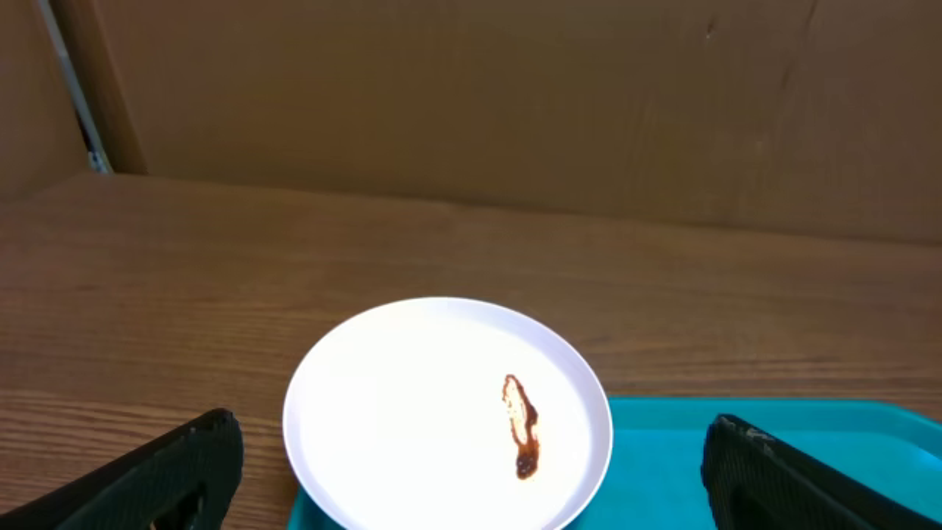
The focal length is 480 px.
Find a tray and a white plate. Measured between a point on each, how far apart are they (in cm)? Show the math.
Tray: at (875, 440), depth ≈ 32.0 cm
White plate: at (401, 443), depth ≈ 28.4 cm
Offset across the image ≈ 31.5 cm
Depth offset = 32.0 − 28.4 = 3.6 cm
Straight-line distance = √(offset across the image² + depth offset²) = √(31.5² + 3.6²) = 31.7 cm
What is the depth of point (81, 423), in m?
0.297
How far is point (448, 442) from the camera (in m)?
0.288
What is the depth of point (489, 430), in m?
0.296
